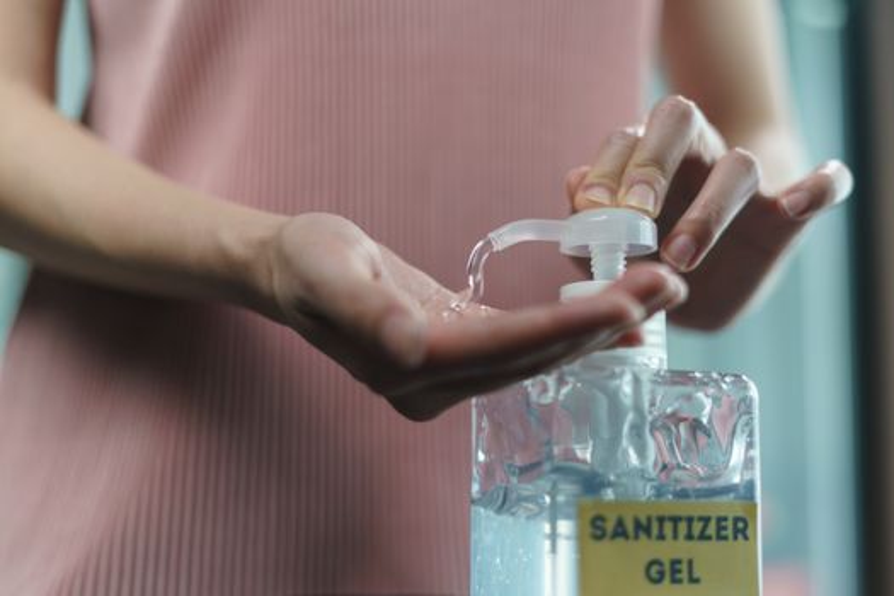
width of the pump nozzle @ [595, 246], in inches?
approx. 1.3 in
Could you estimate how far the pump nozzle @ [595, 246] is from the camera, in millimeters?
approx. 499 mm
